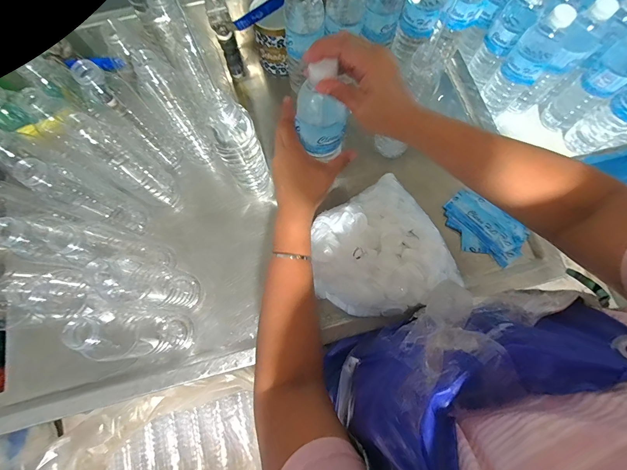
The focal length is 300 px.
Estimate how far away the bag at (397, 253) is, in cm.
46.3
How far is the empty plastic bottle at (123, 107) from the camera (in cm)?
46.8
